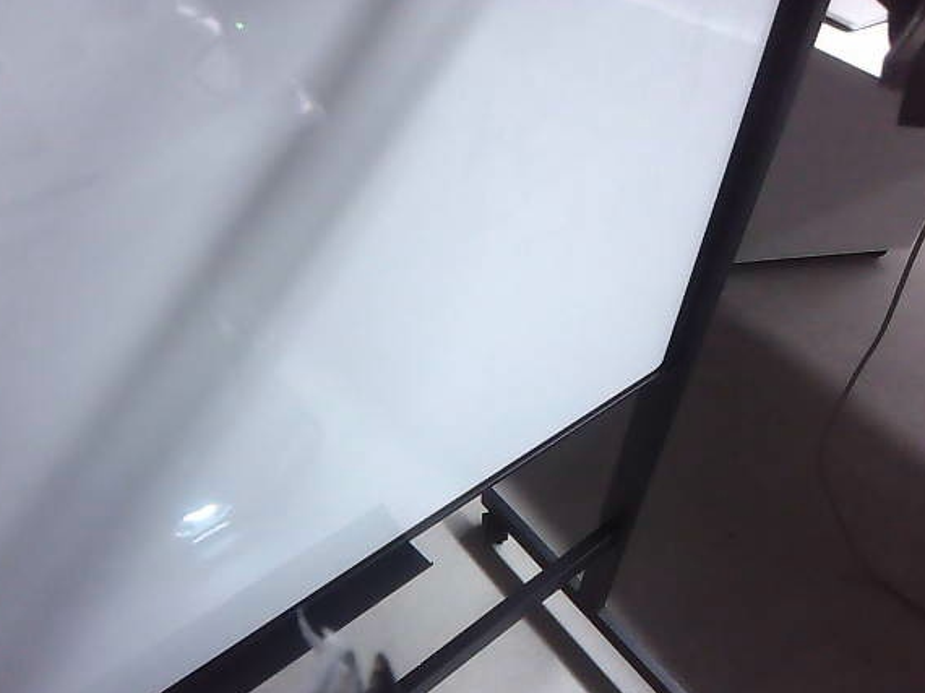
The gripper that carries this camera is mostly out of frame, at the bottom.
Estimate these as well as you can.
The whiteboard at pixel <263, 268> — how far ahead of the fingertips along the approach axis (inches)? 10.5 in
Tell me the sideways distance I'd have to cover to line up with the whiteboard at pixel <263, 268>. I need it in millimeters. left by 73 mm
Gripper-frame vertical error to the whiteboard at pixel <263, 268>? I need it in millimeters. down by 40 mm
